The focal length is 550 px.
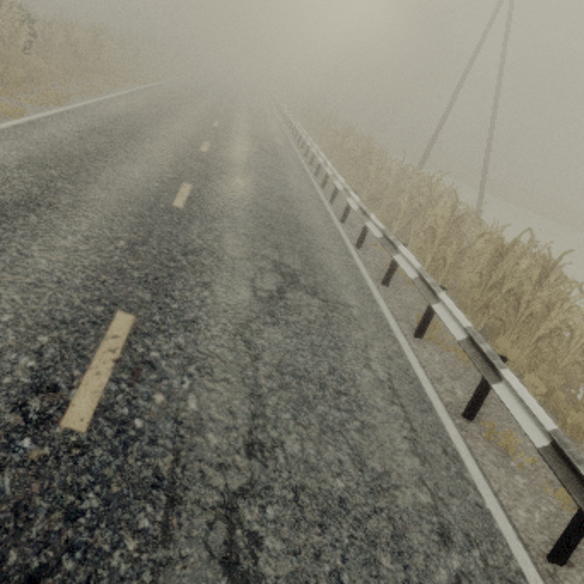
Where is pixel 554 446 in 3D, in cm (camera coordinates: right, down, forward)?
(231, 133, 503)

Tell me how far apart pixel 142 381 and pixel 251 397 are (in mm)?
986

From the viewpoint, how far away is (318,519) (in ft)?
13.0

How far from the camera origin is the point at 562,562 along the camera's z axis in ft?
16.1

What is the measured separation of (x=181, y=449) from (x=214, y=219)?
579 centimetres

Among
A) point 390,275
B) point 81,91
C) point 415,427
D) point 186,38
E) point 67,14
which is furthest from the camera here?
point 186,38

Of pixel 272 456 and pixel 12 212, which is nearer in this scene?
pixel 272 456

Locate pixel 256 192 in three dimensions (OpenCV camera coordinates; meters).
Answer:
(-0.82, -2.36, 12.46)

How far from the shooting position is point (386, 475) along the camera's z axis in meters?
4.79

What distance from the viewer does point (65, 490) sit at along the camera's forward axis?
3.30 metres

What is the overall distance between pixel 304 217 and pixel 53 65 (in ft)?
41.9

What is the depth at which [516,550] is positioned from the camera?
15.4ft

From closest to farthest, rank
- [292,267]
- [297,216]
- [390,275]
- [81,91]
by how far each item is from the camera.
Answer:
[292,267] → [390,275] → [297,216] → [81,91]

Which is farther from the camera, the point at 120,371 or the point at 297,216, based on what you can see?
the point at 297,216

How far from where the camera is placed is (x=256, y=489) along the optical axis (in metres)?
3.96

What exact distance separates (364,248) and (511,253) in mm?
3847

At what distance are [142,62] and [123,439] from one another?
34.4 m

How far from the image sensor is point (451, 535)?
4464 mm

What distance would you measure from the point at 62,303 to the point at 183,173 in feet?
22.3

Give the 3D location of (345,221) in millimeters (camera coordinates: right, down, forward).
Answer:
(1418, -1948, 14421)

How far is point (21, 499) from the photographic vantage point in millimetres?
3136

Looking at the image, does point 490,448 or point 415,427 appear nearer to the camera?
point 415,427
